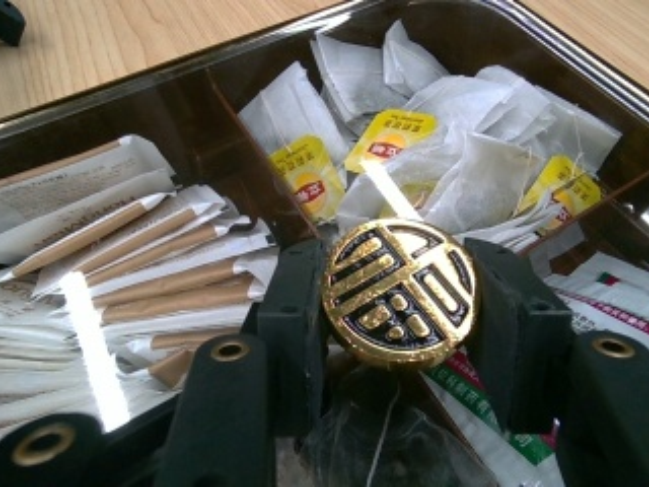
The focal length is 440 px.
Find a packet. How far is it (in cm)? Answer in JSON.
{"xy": [1, 203], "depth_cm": 14.5}
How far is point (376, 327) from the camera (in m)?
0.086
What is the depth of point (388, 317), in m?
0.087
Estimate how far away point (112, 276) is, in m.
0.141
